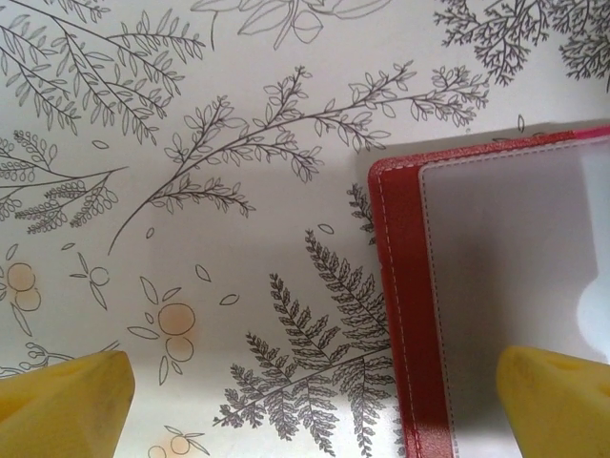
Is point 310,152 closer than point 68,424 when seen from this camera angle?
No

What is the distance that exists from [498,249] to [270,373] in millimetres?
80

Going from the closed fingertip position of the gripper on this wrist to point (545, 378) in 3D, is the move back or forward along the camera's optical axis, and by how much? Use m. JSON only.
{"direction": "back", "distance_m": 0.018}

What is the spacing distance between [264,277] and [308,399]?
0.138 ft

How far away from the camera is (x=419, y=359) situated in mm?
111

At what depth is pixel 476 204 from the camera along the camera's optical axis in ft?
0.345

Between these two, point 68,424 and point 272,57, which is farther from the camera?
point 272,57

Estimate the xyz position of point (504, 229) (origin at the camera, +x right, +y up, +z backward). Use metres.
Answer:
(0.056, 0.000, -0.105)

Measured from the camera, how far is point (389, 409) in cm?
11.7

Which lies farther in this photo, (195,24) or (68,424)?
(195,24)

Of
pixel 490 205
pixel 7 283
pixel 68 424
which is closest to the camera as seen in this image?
pixel 68 424

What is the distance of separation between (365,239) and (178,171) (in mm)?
64

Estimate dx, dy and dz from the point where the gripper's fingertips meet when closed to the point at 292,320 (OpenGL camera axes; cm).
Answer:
(-0.7, 0.5, -2.5)

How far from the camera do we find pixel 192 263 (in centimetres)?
12.2

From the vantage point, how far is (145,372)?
12.5 cm

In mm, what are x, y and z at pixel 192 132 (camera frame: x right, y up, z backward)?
(-37, 31, -119)

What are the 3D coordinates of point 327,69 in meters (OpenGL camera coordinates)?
(0.006, 0.049, -0.114)

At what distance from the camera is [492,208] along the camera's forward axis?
105mm

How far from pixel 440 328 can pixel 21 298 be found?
0.141 m

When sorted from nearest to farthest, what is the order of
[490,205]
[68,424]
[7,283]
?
1. [68,424]
2. [490,205]
3. [7,283]

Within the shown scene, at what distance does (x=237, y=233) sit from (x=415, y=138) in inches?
2.46

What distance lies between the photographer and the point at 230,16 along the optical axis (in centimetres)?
11.6

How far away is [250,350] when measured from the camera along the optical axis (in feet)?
0.397

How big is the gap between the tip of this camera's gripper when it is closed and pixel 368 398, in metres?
0.035

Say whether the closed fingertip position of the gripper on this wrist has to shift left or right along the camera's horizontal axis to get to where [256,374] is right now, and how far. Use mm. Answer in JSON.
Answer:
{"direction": "left", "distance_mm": 19}

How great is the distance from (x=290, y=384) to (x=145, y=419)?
0.052 m

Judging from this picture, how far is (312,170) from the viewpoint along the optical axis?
116 mm
